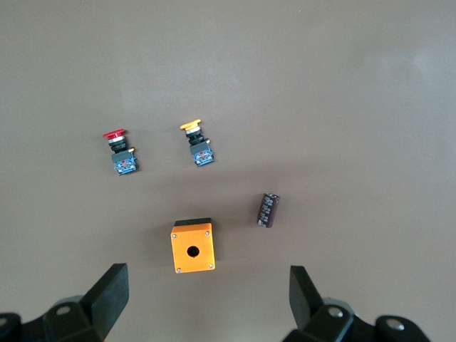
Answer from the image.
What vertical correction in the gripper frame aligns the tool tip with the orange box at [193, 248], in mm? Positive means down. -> 119
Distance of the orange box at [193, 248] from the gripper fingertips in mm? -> 354
